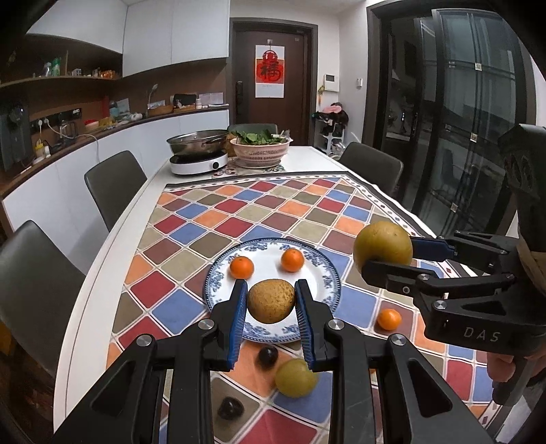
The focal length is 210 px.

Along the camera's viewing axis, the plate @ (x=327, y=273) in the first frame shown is 34.2 cm out.
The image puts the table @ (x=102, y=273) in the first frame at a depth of 33.3 cm.
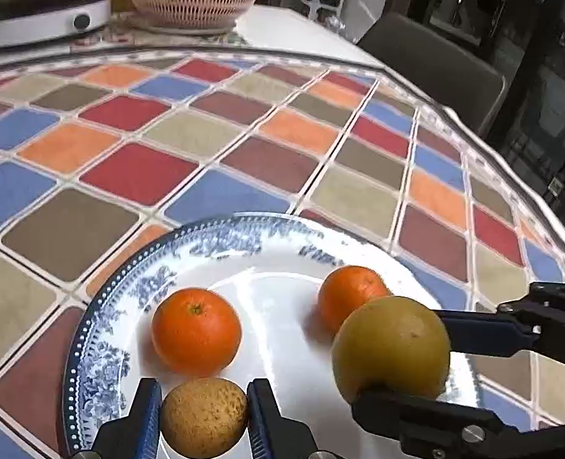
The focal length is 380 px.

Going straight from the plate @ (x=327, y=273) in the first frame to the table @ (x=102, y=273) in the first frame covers 45.1 cm.
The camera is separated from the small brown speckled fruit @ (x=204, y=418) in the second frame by 9.1 cm.
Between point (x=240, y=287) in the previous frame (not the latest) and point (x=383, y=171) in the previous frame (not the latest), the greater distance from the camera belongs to point (x=383, y=171) in the previous frame (not the latest).
